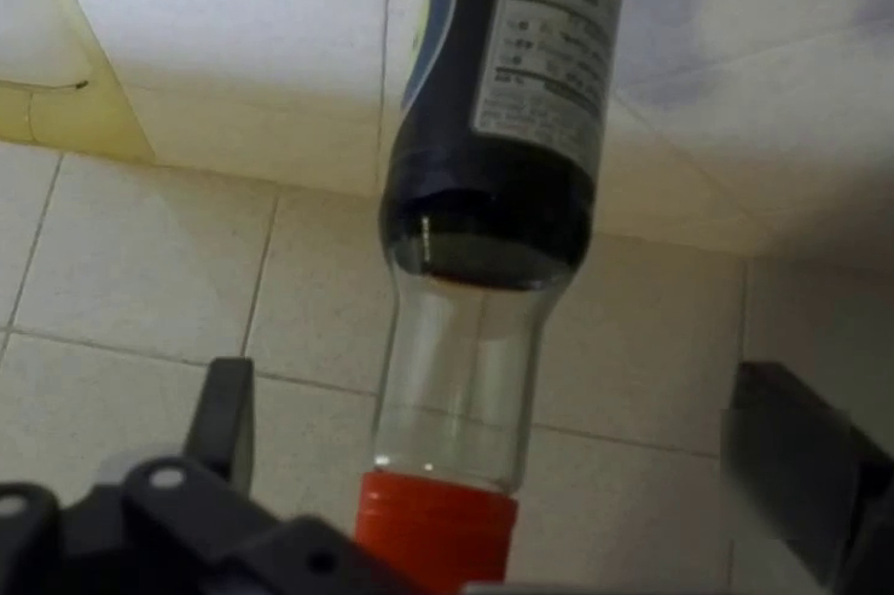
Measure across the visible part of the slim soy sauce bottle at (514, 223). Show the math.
True size ~ 4.4 cm
Edges: (379, 206), (591, 233)
Size in the image = sqrt((591 - 379)**2 + (233 - 206)**2) = 214 px
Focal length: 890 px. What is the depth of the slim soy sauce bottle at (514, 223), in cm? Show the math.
Depth = focal length * true size / size in the image = 890 * 4.4 / 214 = 18.3 cm
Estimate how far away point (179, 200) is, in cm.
41.3
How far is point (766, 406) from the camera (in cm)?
14.6
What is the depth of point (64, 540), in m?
0.11
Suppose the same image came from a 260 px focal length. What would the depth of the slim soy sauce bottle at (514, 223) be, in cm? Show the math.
Depth = focal length * true size / size in the image = 260 * 4.4 / 214 = 5.3 cm
